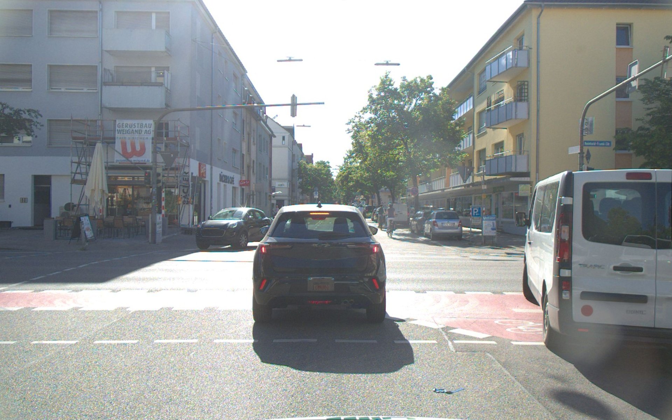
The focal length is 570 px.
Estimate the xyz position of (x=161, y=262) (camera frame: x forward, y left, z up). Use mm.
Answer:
(15055, 4802, -1418)

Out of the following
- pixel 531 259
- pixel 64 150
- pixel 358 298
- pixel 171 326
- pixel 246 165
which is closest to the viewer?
pixel 358 298

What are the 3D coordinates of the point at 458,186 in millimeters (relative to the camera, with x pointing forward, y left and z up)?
(50922, -10520, 1722)

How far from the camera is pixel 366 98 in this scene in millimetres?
39579

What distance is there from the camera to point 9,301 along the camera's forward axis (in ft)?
30.5

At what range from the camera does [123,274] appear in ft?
41.8

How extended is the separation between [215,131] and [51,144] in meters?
9.76

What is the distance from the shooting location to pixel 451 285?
11.1m

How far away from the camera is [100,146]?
85.6 ft

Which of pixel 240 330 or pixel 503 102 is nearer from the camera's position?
pixel 240 330

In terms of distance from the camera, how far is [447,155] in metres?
44.8

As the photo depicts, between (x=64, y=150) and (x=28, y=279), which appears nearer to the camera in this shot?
(x=28, y=279)

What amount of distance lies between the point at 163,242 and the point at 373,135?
18684 millimetres

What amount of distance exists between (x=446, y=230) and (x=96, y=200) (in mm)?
17031

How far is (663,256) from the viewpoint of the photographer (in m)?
5.46

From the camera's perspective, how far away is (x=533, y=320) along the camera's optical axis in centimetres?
794

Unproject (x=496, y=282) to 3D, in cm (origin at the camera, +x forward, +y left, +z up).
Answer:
(1135, -311, -146)

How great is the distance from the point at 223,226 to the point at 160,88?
38.9 feet

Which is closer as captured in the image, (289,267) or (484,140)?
(289,267)

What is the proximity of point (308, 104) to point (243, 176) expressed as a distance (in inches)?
1028

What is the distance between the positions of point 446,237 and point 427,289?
2081 centimetres

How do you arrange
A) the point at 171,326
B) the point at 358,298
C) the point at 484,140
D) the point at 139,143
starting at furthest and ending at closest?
the point at 484,140
the point at 139,143
the point at 171,326
the point at 358,298

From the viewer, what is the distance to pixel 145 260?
15690mm
